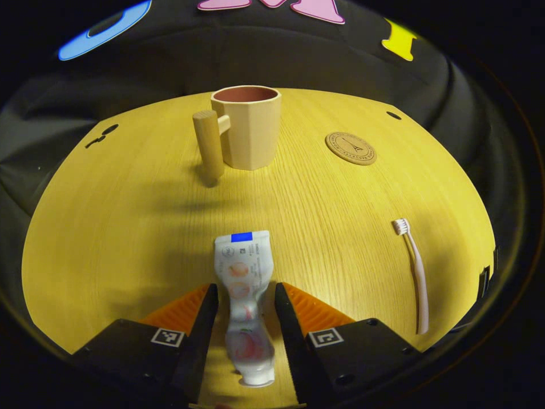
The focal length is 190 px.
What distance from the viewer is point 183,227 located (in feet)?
0.58

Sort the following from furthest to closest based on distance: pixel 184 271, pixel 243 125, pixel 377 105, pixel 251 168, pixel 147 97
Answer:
pixel 377 105
pixel 147 97
pixel 251 168
pixel 243 125
pixel 184 271

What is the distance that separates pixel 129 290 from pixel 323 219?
0.23 meters

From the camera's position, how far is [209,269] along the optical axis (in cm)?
15.4

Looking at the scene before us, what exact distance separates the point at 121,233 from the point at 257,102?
0.749 ft

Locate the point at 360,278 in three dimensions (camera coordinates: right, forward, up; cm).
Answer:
(9.4, 16.0, -8.5)

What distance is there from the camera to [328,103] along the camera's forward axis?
0.40 meters

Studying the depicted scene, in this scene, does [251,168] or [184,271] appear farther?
[251,168]

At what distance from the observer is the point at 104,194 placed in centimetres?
19.0

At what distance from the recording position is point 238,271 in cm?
12.1

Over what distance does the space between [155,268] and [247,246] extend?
10.5 centimetres

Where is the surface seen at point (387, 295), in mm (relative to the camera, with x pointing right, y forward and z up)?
(132, 148, -110)

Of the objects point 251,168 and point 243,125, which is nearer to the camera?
point 243,125

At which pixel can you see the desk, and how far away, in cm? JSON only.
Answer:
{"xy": [122, 227], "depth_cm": 16.6}

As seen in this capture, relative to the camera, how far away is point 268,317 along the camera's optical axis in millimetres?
128

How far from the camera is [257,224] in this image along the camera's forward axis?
0.19 metres

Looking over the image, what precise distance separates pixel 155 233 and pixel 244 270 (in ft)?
0.39

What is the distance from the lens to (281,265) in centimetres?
16.5
